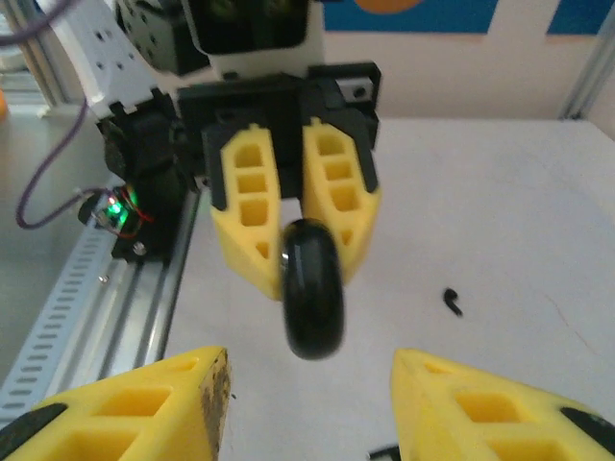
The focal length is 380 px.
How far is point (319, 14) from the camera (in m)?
0.15
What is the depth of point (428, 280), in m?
0.43
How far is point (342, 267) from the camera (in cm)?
13.3
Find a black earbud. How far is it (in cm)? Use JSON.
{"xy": [452, 301], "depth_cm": 40.7}
